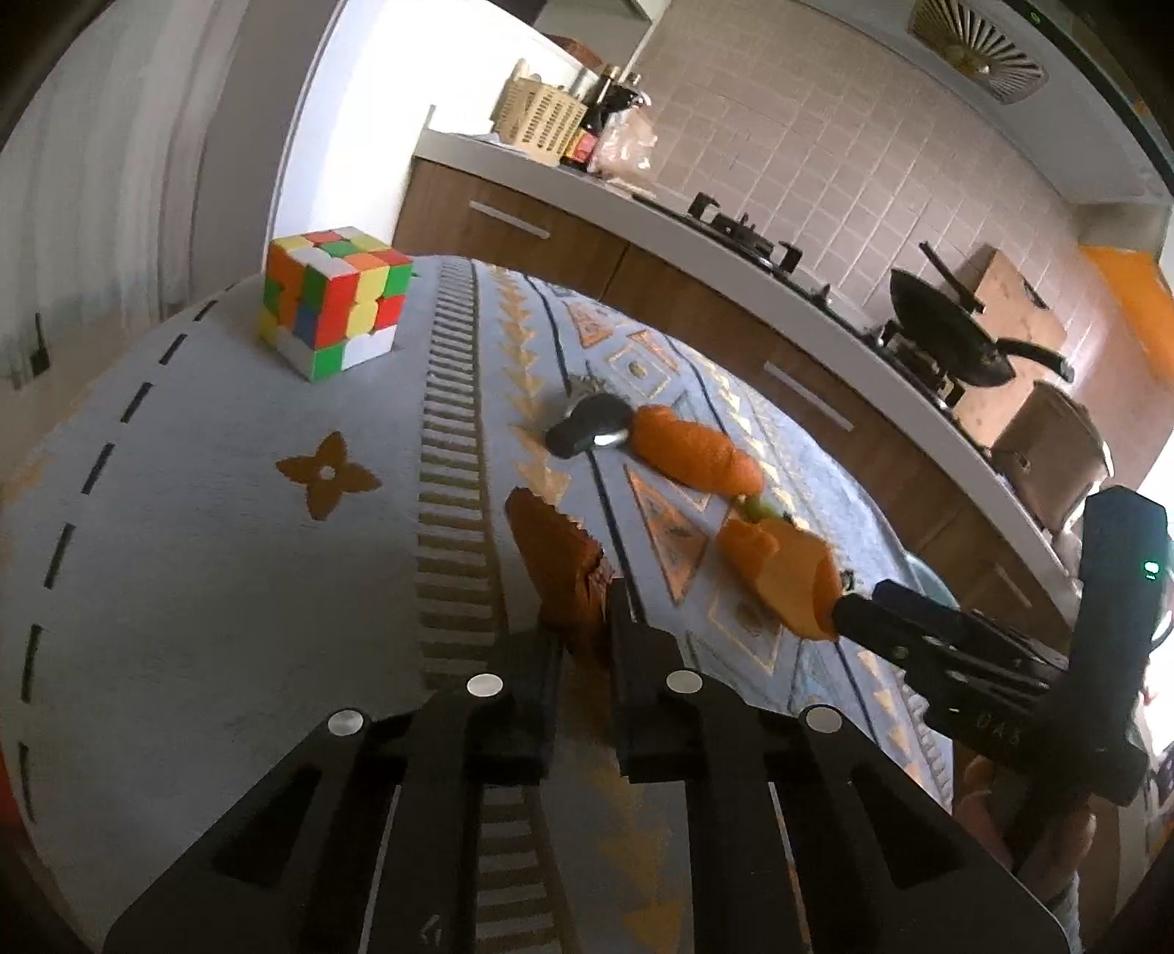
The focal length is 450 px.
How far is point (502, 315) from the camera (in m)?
0.30
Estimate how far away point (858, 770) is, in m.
0.05
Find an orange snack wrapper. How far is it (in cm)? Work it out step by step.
Position in the image: (558, 569)
Edges: (532, 582), (604, 558)
Size in pixels = √((604 - 532)² + (582 - 558)²) = 76 px
Physical size ≈ 1.8 cm
Depth = focal length · physical size / size in pixels = 450 · 1.8 / 76 = 10.7 cm
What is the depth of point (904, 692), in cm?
22.0
